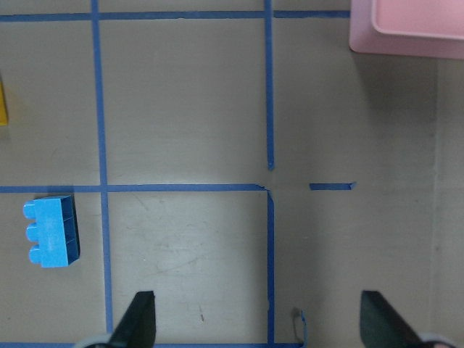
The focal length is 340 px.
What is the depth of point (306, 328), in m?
0.50
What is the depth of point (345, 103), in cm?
47.7
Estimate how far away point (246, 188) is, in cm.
48.7
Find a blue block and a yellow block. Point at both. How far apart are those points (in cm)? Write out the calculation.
Blue block: pixel (52, 230), depth ≈ 46.0 cm
Yellow block: pixel (3, 117), depth ≈ 47.2 cm
Gap in the image plane ≈ 17.3 cm
Depth gap = 47.2 - 46.0 = 1.2 cm
Distance = √(gap in the image plane² + depth gap²) = √(17.3² + 1.2²) = 17.3 cm
